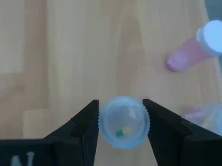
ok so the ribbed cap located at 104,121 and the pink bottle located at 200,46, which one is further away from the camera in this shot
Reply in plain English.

Looks like the pink bottle.

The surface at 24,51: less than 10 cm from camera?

no

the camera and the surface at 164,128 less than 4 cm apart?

no

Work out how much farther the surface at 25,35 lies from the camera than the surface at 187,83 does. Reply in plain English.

Around 2.7 cm deeper.

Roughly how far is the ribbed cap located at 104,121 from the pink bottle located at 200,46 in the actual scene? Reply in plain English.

Straight line: 9.8 cm.

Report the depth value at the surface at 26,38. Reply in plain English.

It's 19.3 cm away.

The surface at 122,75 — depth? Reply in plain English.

Close to 15.7 cm.

